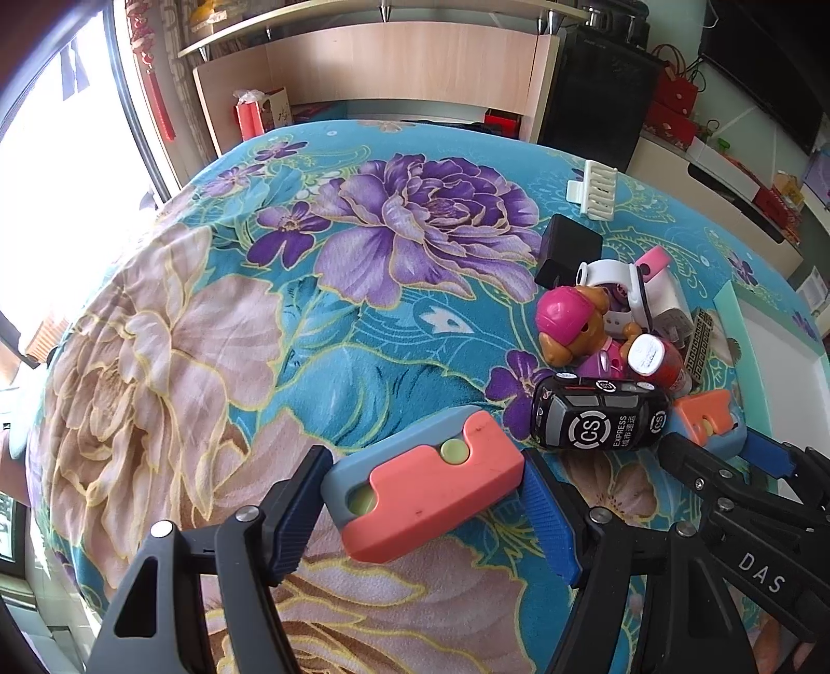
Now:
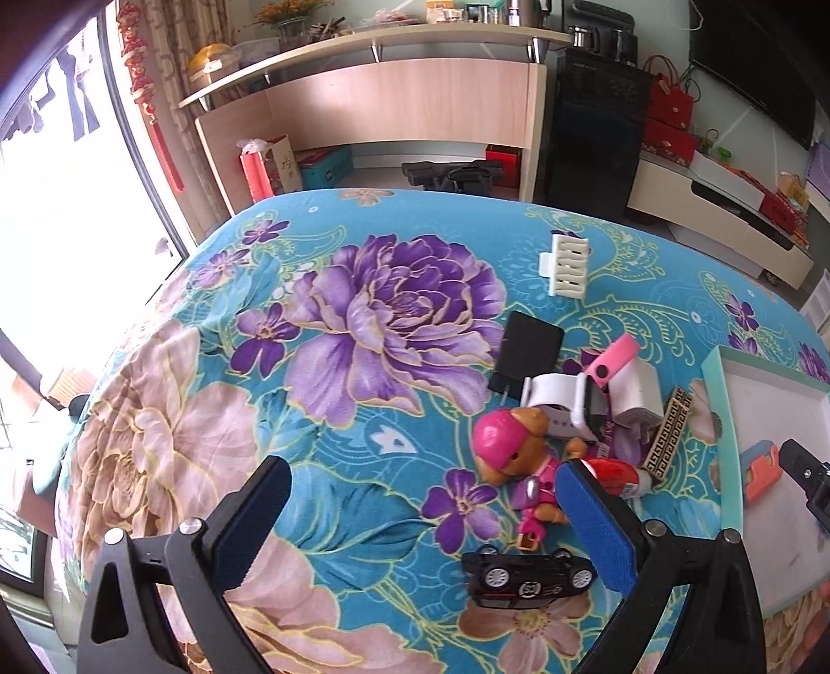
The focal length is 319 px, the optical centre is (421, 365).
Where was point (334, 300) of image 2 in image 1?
[365, 201]
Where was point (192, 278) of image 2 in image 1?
[200, 191]
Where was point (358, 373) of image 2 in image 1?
[400, 259]
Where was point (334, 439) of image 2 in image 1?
[378, 319]
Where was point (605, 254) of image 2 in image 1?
[623, 195]
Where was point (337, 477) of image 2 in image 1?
[384, 358]
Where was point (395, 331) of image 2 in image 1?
[435, 227]
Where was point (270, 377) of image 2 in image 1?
[295, 267]
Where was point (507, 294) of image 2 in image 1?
[539, 210]
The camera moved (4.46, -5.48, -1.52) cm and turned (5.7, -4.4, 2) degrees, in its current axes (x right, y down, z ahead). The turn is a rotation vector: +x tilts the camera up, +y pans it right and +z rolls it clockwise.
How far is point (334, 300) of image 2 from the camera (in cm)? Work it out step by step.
In image 1: (365, 201)
Lens distortion: too large to triangulate
Depth ≈ 26.8 cm
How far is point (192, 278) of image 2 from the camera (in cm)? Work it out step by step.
In image 1: (200, 191)
Lens distortion: too large to triangulate
Depth ≈ 30.4 cm
